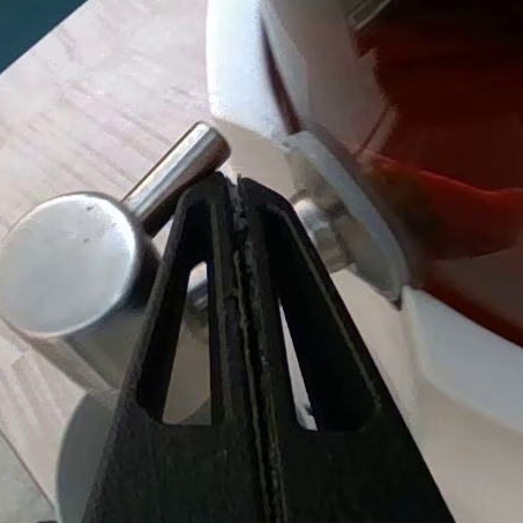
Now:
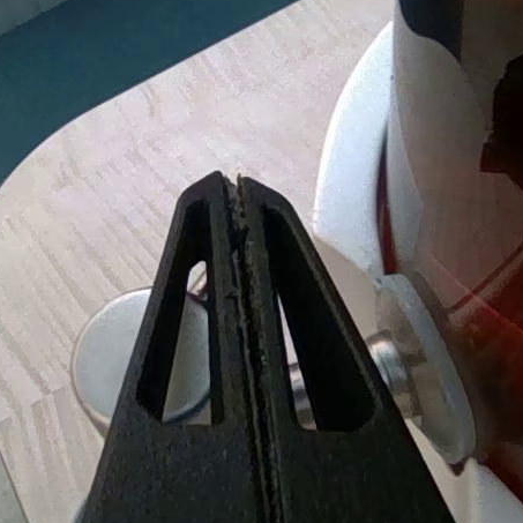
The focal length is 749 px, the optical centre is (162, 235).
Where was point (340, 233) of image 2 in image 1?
[239, 108]
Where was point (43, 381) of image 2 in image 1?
[19, 342]
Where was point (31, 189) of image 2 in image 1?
out of view
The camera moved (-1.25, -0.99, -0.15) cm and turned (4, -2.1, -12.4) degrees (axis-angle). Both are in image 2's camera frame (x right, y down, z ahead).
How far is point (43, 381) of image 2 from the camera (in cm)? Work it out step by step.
In image 1: (19, 342)
Lens distortion: small
Without the rotation = (19, 342) rotated by (-4, 2.1, 12.4) degrees = (20, 364)
Parallax in x = 20 − 43 = -23 px
Pixels from centre = 20 − 162 = -142 px
Depth = (focal length × move right − pixels from centre × move ahead) / parallax = (749 × (-1.25) − (-142) × (-0.15)) / (-23) = (-936.25 − 21.3) / (-23) = -957.55 / (-23) = 41.6 cm
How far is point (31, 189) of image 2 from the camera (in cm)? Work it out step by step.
In image 1: out of view, so can't triangulate
Estimated depth ≈ 50.2 cm
